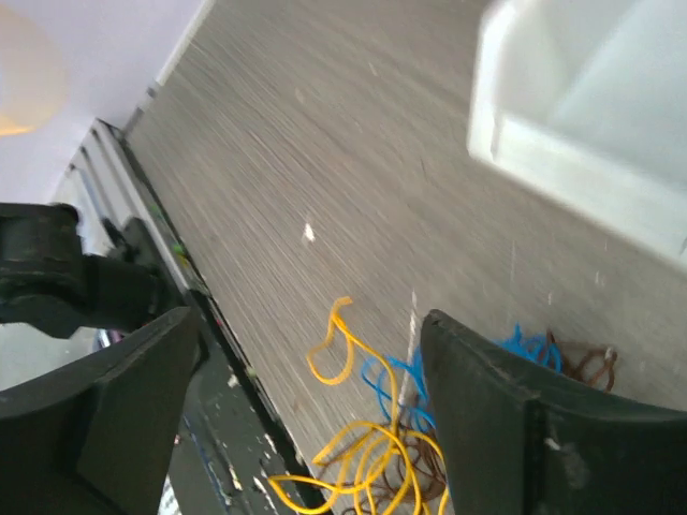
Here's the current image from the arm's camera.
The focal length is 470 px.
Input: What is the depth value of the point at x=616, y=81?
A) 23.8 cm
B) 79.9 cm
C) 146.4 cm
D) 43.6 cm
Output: A
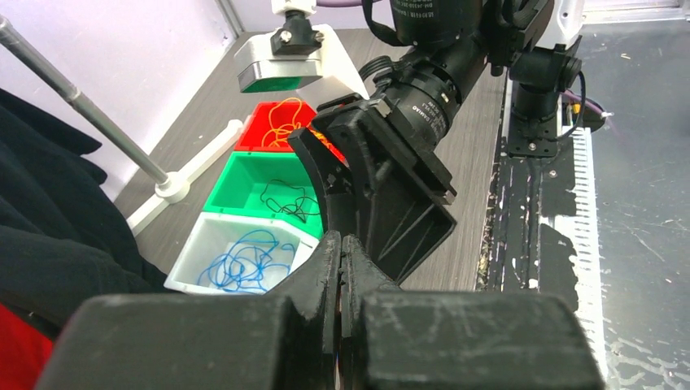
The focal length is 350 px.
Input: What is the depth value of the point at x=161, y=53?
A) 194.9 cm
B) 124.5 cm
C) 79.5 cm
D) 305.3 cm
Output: C
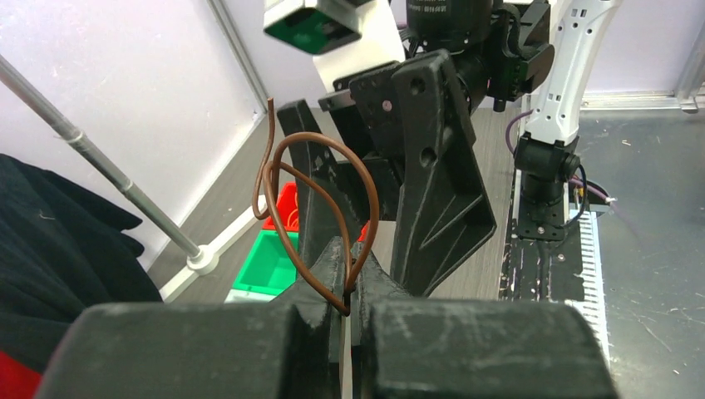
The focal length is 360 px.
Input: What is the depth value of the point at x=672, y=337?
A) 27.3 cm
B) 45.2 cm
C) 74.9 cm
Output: B
